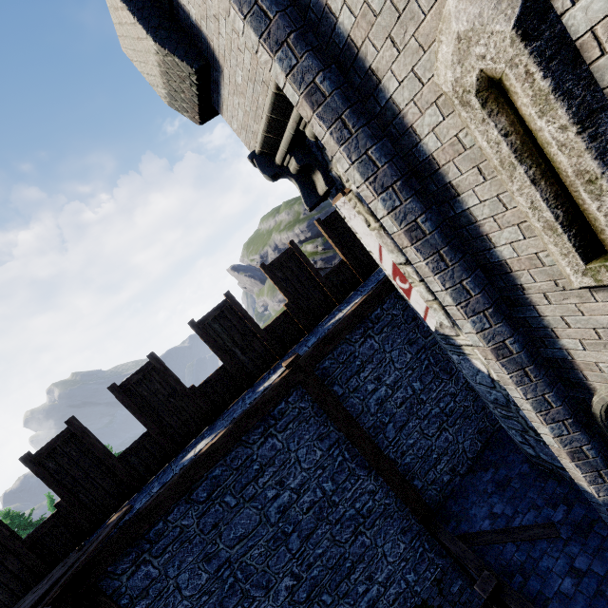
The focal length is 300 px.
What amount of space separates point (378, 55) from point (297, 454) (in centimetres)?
657

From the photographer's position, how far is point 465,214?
356 centimetres

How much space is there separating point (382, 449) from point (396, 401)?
112 cm

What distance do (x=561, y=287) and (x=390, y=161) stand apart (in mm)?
2324

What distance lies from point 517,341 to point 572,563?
4.22 meters

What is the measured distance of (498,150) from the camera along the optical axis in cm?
270

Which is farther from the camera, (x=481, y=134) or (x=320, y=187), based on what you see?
(x=320, y=187)

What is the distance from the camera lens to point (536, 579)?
5.08m

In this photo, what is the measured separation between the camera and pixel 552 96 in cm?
219

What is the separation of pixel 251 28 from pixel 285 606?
9482mm

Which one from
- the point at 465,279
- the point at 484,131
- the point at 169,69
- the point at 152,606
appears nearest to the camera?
the point at 484,131

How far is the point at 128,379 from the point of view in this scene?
251 inches

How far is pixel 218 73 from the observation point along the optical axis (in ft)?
15.3

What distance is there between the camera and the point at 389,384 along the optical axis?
276 inches

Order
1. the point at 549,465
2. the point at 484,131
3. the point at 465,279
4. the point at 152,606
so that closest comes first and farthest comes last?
the point at 484,131 < the point at 465,279 < the point at 152,606 < the point at 549,465

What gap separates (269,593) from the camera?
5.98 meters

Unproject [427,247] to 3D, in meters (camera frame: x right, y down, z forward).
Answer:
(1.52, -0.70, 3.75)

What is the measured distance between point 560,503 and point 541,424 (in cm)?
288

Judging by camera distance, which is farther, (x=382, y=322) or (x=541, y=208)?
(x=382, y=322)

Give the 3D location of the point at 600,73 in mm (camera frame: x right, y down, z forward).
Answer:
(1995, -1548, 2043)

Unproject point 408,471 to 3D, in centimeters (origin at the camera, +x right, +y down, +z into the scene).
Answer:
(242, 387, 701)

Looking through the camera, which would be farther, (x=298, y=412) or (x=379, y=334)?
(x=379, y=334)

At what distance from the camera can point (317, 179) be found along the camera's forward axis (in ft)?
17.0
